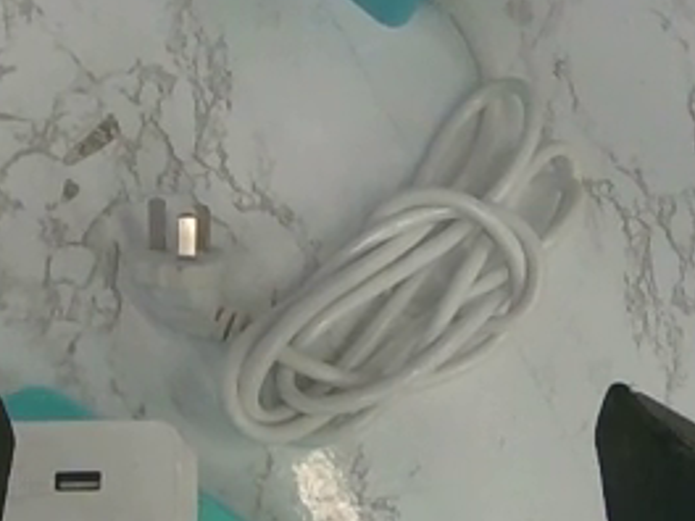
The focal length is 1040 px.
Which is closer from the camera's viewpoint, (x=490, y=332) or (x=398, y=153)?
(x=490, y=332)

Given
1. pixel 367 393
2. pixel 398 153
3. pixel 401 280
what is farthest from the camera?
pixel 398 153

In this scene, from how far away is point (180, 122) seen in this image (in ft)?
1.302

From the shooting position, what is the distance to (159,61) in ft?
1.314

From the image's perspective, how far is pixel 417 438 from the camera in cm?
39.1

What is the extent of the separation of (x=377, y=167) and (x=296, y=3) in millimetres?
76

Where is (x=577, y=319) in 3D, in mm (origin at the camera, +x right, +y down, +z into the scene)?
(94, 24, 424)

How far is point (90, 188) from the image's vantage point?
1.247ft

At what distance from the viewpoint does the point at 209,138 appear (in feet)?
1.307

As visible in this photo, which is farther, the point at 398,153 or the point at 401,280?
the point at 398,153

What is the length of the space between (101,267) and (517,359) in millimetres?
165

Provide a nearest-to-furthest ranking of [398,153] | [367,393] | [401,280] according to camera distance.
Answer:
1. [367,393]
2. [401,280]
3. [398,153]

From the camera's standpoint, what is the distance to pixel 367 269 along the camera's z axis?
0.374m

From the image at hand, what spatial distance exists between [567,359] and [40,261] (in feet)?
0.684

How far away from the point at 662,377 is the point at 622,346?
2.1 centimetres

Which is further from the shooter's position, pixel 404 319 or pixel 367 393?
pixel 404 319

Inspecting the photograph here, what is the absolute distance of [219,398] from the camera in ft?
1.224

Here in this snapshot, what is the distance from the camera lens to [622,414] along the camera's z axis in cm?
14.0

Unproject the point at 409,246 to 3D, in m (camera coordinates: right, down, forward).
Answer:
(0.023, -0.005, 0.383)

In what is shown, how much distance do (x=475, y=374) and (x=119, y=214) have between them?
0.491ft

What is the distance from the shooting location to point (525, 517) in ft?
1.297

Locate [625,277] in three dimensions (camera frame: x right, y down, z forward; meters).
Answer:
(0.116, 0.007, 0.435)

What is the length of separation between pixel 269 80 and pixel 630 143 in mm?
160
